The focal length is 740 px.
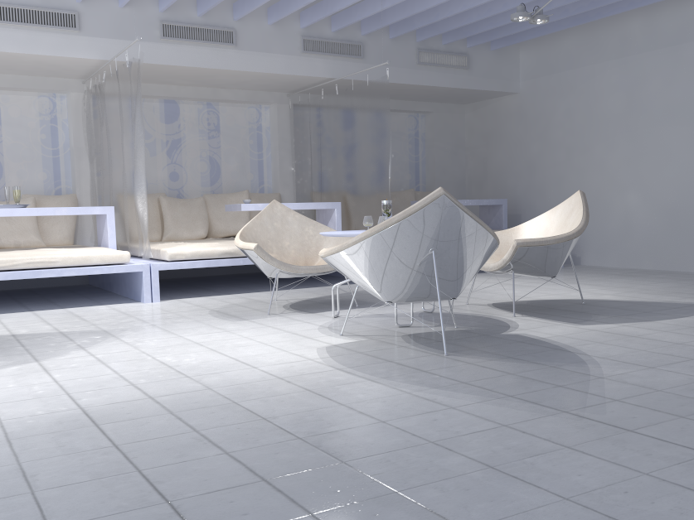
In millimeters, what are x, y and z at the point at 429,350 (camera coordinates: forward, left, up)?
(3431, -388, -425)

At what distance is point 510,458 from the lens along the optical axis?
1.93 m

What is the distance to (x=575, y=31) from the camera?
801 centimetres

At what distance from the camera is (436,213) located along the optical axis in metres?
3.31

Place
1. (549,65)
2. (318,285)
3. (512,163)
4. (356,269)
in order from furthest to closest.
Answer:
(512,163) > (549,65) > (318,285) > (356,269)

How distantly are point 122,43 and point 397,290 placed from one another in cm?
414

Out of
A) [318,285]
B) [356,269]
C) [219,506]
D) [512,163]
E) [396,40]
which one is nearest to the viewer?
[219,506]

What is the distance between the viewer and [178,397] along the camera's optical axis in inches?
105

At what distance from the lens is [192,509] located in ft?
5.39

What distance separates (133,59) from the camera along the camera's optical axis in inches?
222

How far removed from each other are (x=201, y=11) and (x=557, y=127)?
409 centimetres

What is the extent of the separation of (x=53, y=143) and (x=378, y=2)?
3.44 m

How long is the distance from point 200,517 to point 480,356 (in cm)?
191

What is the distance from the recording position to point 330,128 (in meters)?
7.55

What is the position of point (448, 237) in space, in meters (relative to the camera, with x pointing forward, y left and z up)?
(3.40, -0.47, 0.10)

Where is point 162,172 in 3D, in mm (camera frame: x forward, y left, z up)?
(7846, 1965, 928)

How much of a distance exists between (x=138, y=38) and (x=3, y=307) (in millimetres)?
2254

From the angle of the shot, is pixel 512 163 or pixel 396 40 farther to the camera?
pixel 512 163

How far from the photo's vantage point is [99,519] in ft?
5.25

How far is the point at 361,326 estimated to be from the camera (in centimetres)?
419

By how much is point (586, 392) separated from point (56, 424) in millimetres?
1799

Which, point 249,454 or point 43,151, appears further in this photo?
point 43,151

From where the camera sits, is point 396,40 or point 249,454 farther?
point 396,40
